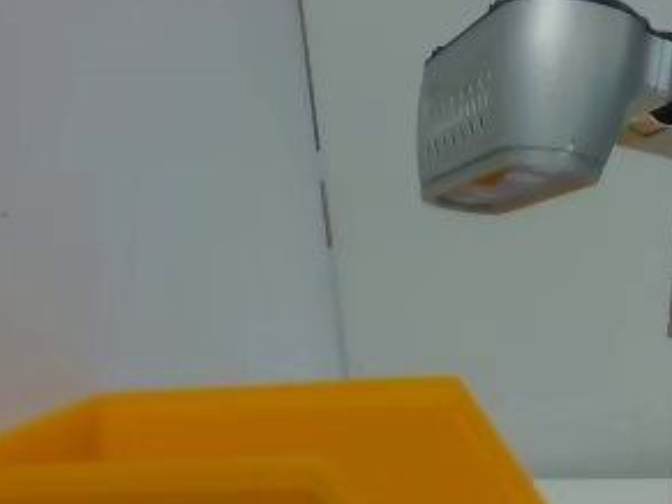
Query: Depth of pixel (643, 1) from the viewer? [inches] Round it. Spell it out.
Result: thirty-three inches
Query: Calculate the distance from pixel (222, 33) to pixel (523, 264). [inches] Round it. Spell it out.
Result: nine inches
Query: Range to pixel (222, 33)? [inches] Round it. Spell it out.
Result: thirty-two inches
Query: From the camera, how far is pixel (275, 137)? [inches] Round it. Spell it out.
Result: thirty-four inches
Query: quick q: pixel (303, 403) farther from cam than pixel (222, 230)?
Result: no
